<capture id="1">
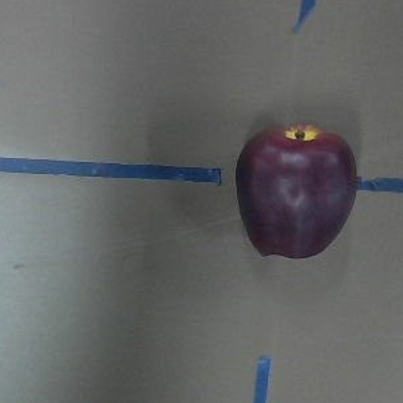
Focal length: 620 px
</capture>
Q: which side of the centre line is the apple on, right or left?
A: right
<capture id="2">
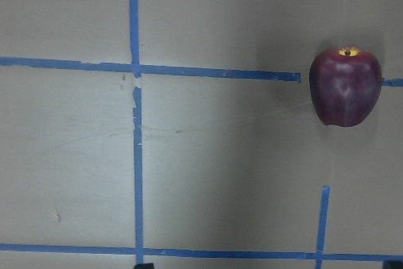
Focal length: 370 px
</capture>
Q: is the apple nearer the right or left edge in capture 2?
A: right
